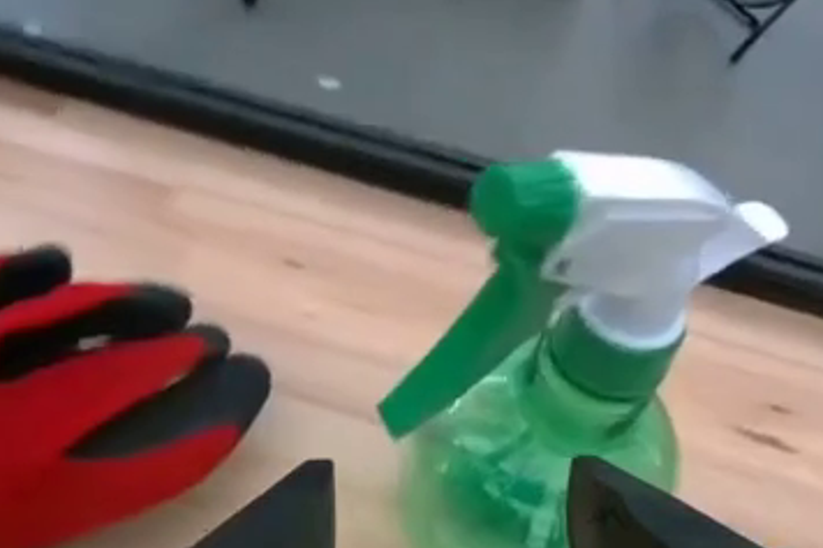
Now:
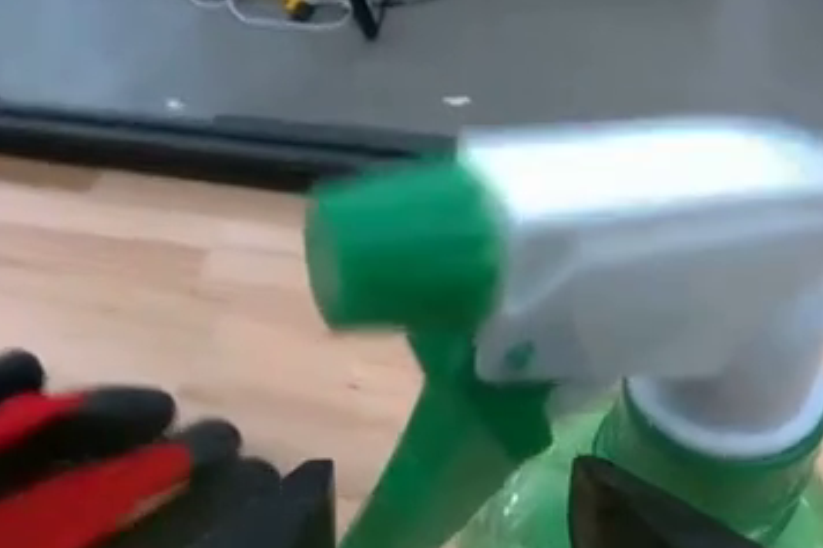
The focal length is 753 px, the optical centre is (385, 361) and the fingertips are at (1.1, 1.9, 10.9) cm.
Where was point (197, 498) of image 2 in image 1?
[205, 379]
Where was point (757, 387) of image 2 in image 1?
[653, 309]
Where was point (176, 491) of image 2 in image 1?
[191, 371]
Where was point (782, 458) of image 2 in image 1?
[654, 355]
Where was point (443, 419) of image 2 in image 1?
[502, 301]
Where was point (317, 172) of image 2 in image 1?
[275, 134]
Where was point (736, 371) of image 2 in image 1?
[646, 296]
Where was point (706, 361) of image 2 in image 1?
[636, 287]
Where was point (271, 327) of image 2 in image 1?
[231, 258]
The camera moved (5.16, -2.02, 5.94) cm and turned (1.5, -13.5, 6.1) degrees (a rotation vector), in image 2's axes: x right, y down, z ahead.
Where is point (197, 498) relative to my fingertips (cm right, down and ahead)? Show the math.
Same point in image 1: (205, 379)
Lens distortion: small
Corrected for the turn = (205, 379) rotated by (-1.5, 13.5, -6.1) degrees = (389, 407)
Shift in x = 389 − 197 = 192 px
Pixels from centre = 389 − 385 = 4 px
Depth = (focal length × move right − pixels from centre × move ahead) ÷ shift = (753 × 5.16 − 4 × 5.94) ÷ 192 = (3885.48 − 23.76) ÷ 192 = 3861.72 ÷ 192 = 20.1 cm
Right of the camera = (x − centre x) × depth ÷ focal length = (197 − 385) × 20.1 ÷ 753 = -5.0 cm
Down from the camera = (y − centre y) × depth ÷ focal length = (498 − 361) × 20.1 ÷ 753 = 3.7 cm
From the fingertips = (right, down, depth) − fingertips = (-5.0, 3.7, 20.1) − (1.1, 1.9, 10.9) = (-6.1, 1.8, 9.2) cm
Would the fingertips close on that exact spot? no
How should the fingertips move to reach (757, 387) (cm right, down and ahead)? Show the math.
Same point in image 1: (653, 309)
Lens distortion: small
Corrected for the turn = (653, 309) rotated by (-1.5, 13.5, -6.1) degrees = (867, 282)
Shift in x = 867 − 757 = 110 px
Pixels from centre = 867 − 385 = 482 px
Depth = (focal length × move right − pixels from centre × move ahead) ÷ shift = (753 × 5.16 − 482 × 5.94) ÷ 110 = (3885.48 − 2863.08) ÷ 110 = 1022.4 ÷ 110 = 9.3 cm
Right of the camera = (x − centre x) × depth ÷ focal length = (757 − 385) × 9.3 ÷ 753 = 4.6 cm
Down from the camera = (y − centre y) × depth ÷ focal length = (387 − 361) × 9.3 ÷ 753 = 0.3 cm
From the fingertips = (right, down, depth) − fingertips = (4.6, 0.3, 9.3) − (1.1, 1.9, 10.9) = (3.5, -1.6, -1.6) cm
Would the fingertips close on that exact spot? no
